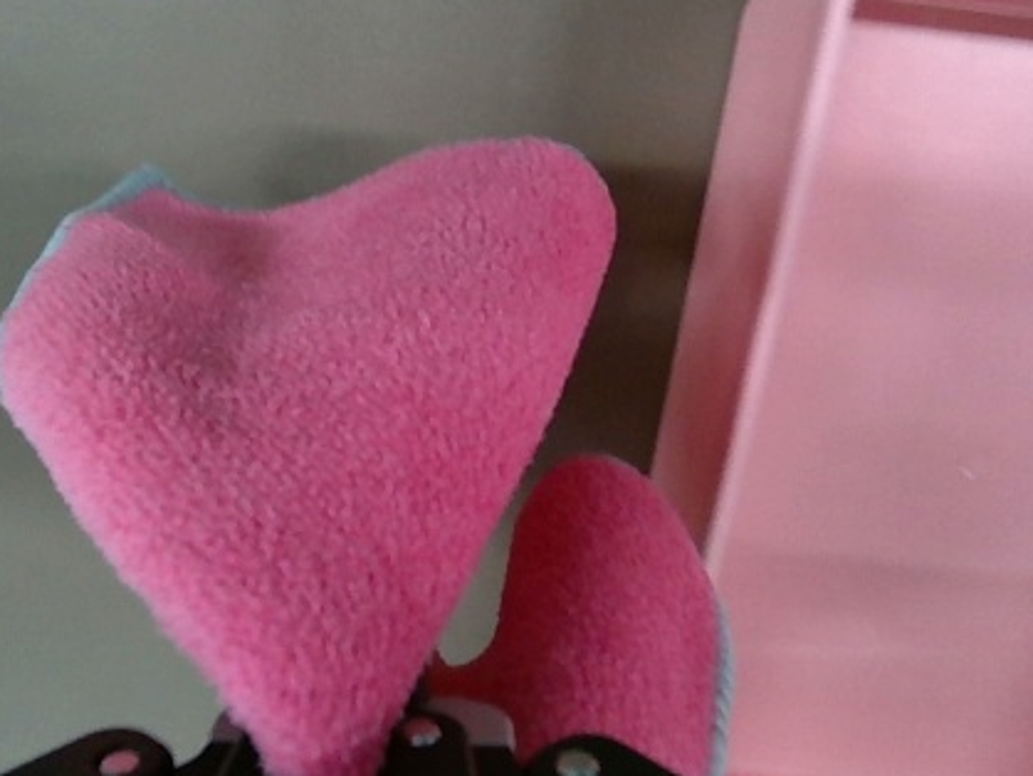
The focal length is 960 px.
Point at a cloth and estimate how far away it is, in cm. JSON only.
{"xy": [327, 458], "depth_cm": 13.2}
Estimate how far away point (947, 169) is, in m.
0.305
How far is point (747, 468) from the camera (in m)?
0.339
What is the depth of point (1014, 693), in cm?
36.7
